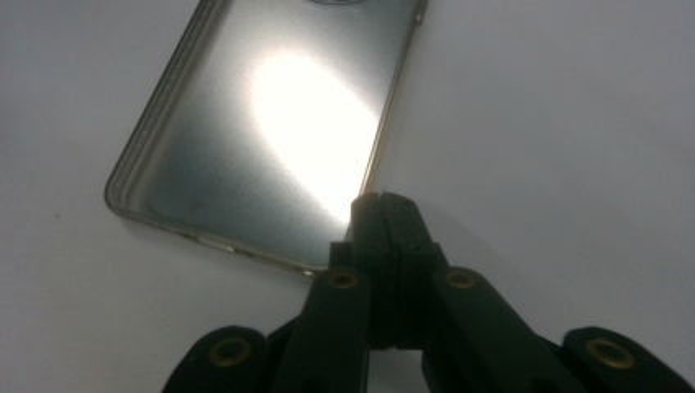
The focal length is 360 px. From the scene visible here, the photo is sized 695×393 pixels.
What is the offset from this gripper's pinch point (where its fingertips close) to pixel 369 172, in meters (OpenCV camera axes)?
(-0.001, -0.015, 0.009)

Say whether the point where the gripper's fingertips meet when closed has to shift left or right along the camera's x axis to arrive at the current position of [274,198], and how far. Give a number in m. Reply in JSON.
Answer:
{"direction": "left", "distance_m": 0.033}

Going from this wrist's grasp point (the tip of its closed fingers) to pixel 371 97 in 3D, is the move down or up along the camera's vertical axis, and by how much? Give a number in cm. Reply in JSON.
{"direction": "up", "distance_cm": 4.3}

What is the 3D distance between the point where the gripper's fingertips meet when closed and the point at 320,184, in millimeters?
22

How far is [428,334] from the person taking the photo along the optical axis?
7.0 cm

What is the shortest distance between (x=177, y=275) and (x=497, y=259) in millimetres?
100

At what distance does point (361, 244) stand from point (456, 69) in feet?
0.299

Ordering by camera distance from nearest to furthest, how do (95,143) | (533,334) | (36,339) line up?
(533,334), (36,339), (95,143)

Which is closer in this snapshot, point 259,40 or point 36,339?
point 36,339

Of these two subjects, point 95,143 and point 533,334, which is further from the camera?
point 95,143

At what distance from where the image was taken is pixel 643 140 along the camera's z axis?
12.4 centimetres

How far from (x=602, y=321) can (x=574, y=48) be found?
0.332 feet

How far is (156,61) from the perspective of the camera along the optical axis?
0.448ft

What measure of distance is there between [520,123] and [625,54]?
0.178 feet

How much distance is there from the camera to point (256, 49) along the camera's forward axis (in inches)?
5.42

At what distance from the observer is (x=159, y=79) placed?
134mm

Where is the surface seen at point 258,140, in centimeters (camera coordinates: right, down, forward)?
(-3.1, -2.0, 12.5)

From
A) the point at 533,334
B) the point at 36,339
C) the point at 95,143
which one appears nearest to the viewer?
the point at 533,334

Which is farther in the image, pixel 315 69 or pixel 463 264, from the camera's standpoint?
pixel 315 69

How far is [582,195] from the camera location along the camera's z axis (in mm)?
118

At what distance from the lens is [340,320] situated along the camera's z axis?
5.7cm

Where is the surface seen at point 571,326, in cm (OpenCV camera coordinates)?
(6.7, 3.9, 10.5)

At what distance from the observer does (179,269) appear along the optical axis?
0.365 feet

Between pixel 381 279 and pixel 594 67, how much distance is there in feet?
0.411

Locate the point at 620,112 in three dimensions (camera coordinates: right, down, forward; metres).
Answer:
(0.099, -0.031, 0.128)

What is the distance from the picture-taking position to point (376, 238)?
78 millimetres
